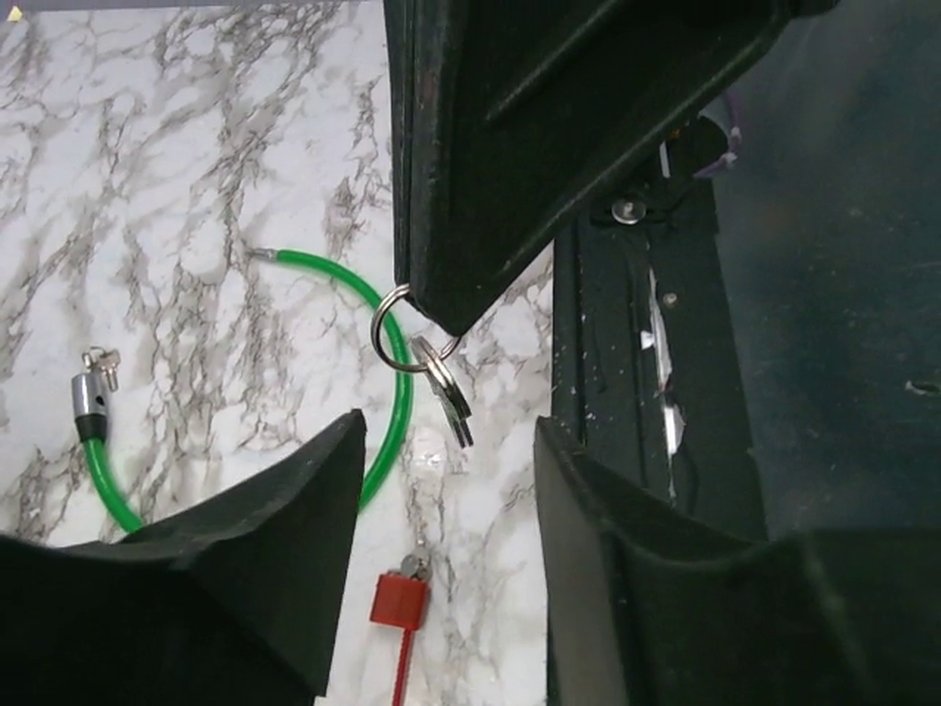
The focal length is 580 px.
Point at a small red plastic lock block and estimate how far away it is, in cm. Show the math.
Pixel: (400, 599)
Opposite edges: (394, 625), (406, 577)
Apparent span = sqrt((406 - 394)^2 + (625 - 577)^2) = 49 px
Physical span ≈ 3.1 cm
Depth = focal length * physical span / apparent span = 580 * 3.1 / 49 = 36.7 cm
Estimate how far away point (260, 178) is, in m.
0.589
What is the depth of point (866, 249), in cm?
49.4
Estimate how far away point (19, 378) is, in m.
0.502
